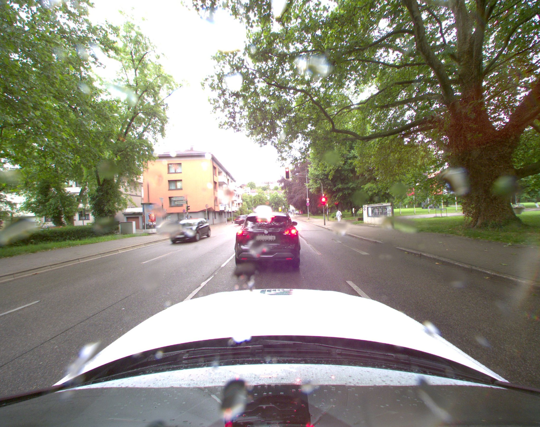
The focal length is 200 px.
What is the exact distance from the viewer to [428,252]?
6.72m

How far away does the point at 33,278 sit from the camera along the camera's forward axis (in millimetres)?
6141

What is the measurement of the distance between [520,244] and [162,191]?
3825 cm

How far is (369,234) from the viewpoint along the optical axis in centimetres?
1201

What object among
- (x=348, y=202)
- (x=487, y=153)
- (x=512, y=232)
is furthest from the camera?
(x=348, y=202)

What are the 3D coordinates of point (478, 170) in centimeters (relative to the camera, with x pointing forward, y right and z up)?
(912, 924, 185)

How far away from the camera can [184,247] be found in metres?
10.4

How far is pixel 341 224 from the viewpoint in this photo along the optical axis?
71.5 feet

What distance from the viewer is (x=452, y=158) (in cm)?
915

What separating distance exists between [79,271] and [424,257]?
11313mm

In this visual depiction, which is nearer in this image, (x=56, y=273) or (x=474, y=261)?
(x=474, y=261)

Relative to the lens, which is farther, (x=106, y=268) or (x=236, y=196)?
(x=236, y=196)

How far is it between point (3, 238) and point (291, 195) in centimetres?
5143

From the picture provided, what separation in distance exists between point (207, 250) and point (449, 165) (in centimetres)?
1188

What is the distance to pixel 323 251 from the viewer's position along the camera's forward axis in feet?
26.2

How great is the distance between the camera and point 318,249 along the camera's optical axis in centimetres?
856

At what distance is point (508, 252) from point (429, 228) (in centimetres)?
569

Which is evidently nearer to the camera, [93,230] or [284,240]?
[284,240]

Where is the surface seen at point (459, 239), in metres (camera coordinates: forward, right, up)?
(8.42, 7.72, -1.10)

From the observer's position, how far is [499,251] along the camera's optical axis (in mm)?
5998

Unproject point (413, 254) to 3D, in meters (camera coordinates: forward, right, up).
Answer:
(7.24, 4.99, -1.47)

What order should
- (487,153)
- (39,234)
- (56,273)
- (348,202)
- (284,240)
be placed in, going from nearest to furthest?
(284,240), (56,273), (487,153), (39,234), (348,202)

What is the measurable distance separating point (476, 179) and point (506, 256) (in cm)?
527
